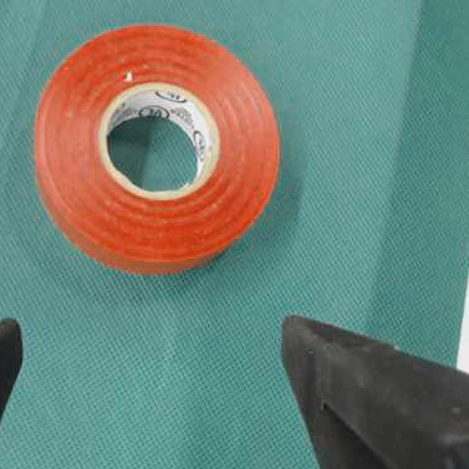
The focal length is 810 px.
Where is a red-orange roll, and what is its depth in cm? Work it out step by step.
Pixel: (136, 71)
Opposite edges: (157, 25), (157, 273)
Size in the image = 273 − 25 = 248 px
Physical size ≈ 7.5 cm
Depth = focal length × physical size / size in the image = 810 × 7.5 / 248 = 24.5 cm
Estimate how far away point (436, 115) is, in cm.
27.5
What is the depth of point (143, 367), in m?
0.24
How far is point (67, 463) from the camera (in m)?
0.24
